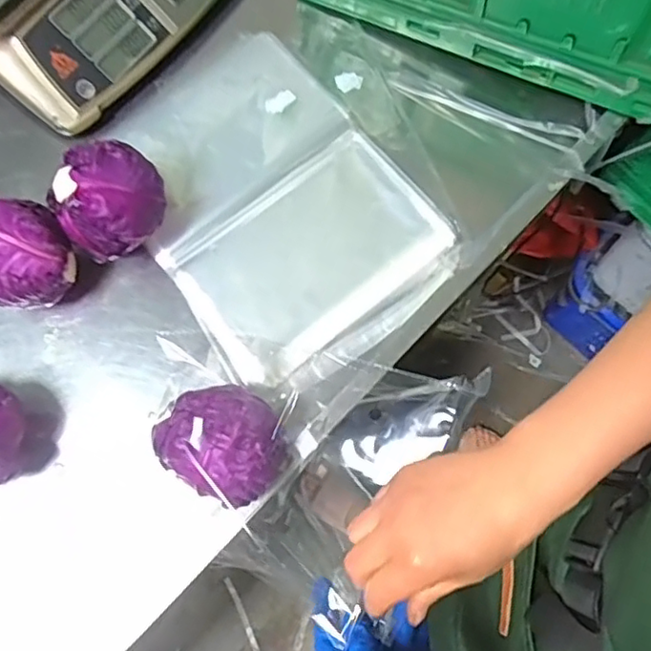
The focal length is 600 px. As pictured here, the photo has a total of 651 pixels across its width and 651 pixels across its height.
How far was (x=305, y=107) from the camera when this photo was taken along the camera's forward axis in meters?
0.68

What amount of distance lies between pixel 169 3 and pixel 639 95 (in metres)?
0.52

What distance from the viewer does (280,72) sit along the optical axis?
683mm

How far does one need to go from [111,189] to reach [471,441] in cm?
103.1

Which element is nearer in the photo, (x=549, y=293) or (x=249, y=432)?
(x=249, y=432)

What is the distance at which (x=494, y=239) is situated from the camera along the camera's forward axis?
2.005 ft

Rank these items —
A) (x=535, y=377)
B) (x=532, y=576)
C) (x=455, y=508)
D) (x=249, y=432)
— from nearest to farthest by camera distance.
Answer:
(x=455, y=508)
(x=532, y=576)
(x=249, y=432)
(x=535, y=377)

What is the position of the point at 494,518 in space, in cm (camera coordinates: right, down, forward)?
(9.7, 11.1, 34.7)

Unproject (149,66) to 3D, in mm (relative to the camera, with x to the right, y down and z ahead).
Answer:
(-200, -294, 686)

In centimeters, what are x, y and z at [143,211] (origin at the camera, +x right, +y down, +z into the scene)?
(-17.4, -10.9, 57.7)

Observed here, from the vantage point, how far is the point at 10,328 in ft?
2.08

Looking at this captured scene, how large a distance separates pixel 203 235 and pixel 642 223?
64.3 centimetres

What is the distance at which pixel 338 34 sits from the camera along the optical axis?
29.80 inches

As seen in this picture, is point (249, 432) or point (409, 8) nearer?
point (249, 432)

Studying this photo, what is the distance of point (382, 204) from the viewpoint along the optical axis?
653mm

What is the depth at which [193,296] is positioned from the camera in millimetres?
634

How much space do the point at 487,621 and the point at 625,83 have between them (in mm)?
530

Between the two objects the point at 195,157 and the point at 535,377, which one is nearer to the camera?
the point at 195,157

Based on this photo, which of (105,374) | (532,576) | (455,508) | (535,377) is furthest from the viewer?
(535,377)

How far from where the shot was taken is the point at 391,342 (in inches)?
23.43

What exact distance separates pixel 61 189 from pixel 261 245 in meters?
0.20

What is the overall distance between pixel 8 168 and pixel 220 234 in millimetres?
259

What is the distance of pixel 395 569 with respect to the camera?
0.36 metres
